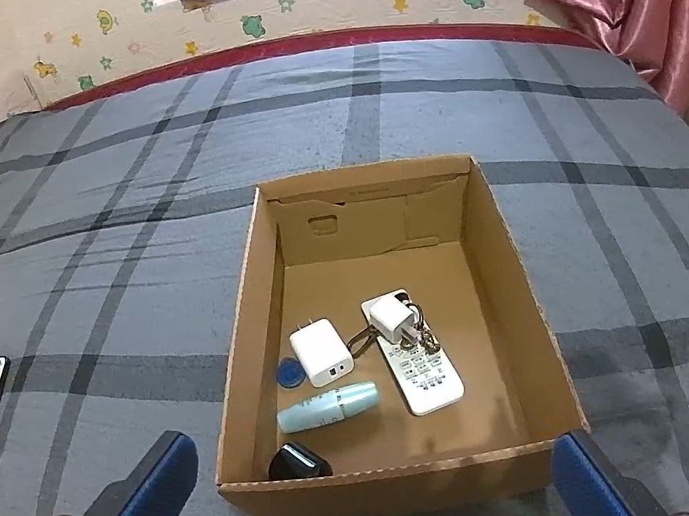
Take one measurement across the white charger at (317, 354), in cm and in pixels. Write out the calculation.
Physical span ≈ 4.2 cm
Endpoints: (301, 364), (343, 340)
Span in pixels = sqrt((343 - 301)^2 + (364 - 340)^2) = 48 px
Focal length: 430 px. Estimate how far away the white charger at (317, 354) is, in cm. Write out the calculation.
Depth = focal length * physical span / span in pixels = 430 * 4.2 / 48 = 37.6 cm
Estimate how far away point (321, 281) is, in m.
0.462
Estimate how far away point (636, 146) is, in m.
0.590
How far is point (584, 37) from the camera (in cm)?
104.8
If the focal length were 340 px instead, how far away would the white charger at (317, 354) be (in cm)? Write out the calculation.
Depth = focal length * physical span / span in pixels = 340 * 4.2 / 48 = 29.8 cm
